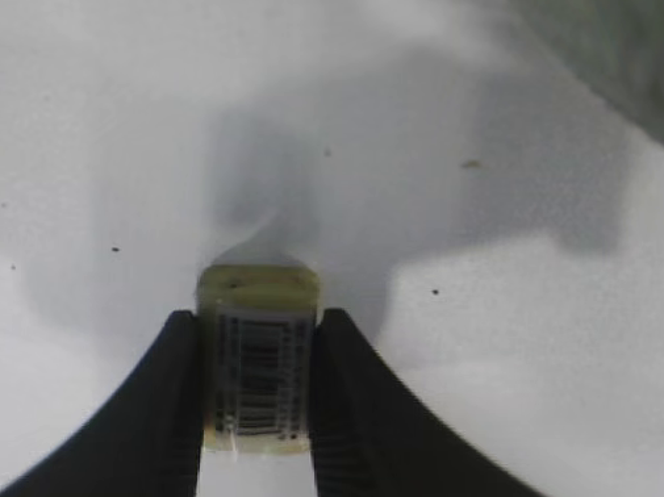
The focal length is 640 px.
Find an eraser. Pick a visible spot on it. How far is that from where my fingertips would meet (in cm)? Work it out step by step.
Where the fingertips would meet: pixel (254, 329), depth ~ 12.1 cm
Eraser: pixel (258, 358), depth ~ 11.0 cm
Ahead = object depth - fingertip depth = 11.0 - 12.1 = -1.1 cm
Right of the fingertips ~ 0.1 cm
Down from the fingertips ~ 0.3 cm
Total distance = sqrt(ahead**2 + right**2 + down**2) = sqrt((-1.1)**2 + 0.1**2 + 0.3**2) = 1.1 cm
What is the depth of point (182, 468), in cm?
8.8
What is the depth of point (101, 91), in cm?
11.1
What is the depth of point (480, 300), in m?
0.117
